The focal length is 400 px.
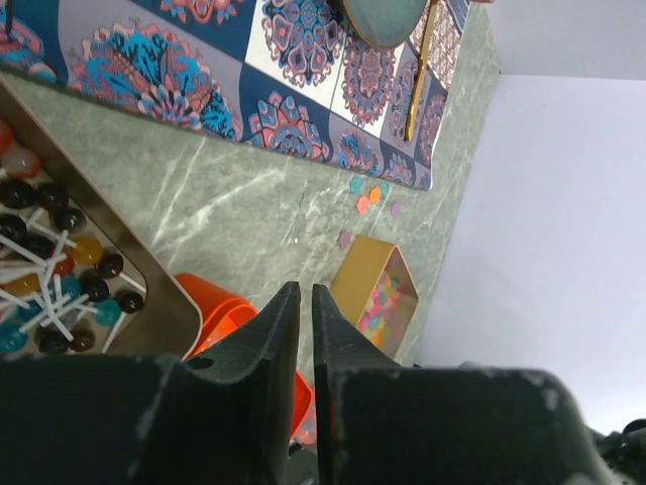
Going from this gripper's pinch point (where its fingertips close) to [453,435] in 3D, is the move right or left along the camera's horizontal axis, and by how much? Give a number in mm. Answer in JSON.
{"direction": "right", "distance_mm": 16}

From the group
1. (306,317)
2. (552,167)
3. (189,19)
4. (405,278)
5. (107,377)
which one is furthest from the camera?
(552,167)

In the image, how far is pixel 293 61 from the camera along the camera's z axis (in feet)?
1.025

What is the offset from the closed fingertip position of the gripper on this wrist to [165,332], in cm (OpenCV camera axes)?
(-8.7, 3.5, 8.5)

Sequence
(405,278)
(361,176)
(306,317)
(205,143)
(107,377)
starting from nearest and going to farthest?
(107,377) → (306,317) → (205,143) → (361,176) → (405,278)

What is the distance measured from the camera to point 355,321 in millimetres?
435

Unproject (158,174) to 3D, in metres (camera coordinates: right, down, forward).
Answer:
(-0.101, -0.044, 0.244)

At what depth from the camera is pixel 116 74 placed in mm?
197

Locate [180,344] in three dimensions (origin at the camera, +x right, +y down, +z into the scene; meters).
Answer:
(-0.082, 0.057, 0.228)

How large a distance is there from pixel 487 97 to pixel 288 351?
890 millimetres

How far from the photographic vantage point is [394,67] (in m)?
0.453

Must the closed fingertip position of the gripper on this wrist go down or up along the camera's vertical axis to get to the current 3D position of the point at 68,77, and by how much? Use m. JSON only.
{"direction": "up", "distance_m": 0.092}

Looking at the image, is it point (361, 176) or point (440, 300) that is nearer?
point (361, 176)

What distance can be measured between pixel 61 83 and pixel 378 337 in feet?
1.730

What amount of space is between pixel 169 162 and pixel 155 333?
10.6cm

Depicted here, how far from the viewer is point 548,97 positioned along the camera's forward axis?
0.843m

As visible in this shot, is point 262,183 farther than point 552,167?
No

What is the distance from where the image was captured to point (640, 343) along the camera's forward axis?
2.443 feet

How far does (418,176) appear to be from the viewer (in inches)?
22.71

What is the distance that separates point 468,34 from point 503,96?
0.309m

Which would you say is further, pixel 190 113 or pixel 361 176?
pixel 361 176

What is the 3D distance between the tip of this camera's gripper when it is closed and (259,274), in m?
0.209

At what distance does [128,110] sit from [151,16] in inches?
2.04

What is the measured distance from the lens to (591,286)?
78.8 centimetres

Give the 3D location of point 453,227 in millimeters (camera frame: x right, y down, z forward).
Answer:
(294, -38, 879)

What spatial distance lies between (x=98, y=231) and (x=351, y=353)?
18.5 centimetres

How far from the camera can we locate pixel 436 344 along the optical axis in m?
0.937
